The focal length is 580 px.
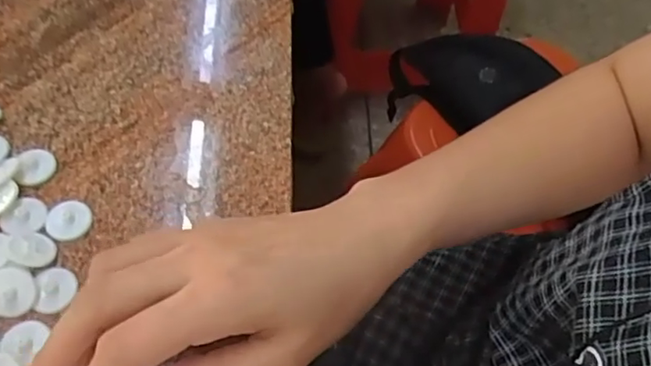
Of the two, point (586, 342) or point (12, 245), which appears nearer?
point (586, 342)

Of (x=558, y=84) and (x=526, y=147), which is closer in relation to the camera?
(x=526, y=147)

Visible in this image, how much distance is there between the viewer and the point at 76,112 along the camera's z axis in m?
0.326

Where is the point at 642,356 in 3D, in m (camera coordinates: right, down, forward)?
(0.111, 0.061, 0.205)

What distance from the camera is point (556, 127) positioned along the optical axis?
1.049 feet

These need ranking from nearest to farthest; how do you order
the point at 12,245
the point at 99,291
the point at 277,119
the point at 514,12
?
the point at 99,291 → the point at 12,245 → the point at 277,119 → the point at 514,12

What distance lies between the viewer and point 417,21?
1.603 m

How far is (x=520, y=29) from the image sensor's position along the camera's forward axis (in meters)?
1.572

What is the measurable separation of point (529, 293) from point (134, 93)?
0.243 meters

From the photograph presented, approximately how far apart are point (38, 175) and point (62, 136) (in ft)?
0.095

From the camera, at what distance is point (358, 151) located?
4.238ft

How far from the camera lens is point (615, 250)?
23.5 centimetres

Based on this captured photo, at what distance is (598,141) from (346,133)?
3.230 feet

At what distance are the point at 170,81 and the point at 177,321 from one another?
0.180 meters

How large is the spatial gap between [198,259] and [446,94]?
19.50 inches

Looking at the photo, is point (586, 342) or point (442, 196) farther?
point (442, 196)

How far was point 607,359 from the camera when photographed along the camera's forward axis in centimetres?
21.6

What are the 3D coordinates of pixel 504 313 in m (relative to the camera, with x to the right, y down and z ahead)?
(0.096, 0.070, 0.313)

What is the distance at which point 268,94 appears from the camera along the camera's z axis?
1.136ft

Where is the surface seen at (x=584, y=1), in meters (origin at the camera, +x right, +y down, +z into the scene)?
(0.731, -0.514, 1.656)

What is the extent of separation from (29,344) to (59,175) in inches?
3.57

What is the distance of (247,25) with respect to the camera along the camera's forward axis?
0.376 m

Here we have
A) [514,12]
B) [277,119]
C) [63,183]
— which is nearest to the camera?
[63,183]
